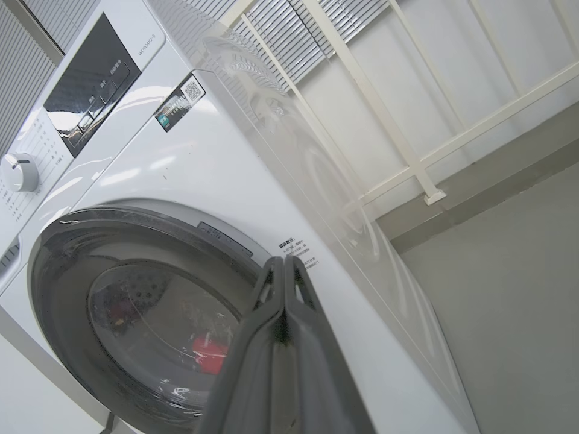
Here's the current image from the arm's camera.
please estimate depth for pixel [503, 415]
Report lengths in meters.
Approximately 0.487 m.

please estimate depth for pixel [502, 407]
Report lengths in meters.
Approximately 0.497 m.

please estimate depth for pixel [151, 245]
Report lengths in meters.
Approximately 0.339 m.

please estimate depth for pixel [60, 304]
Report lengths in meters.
Approximately 0.424 m.

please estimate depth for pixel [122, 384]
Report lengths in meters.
Approximately 0.499 m.

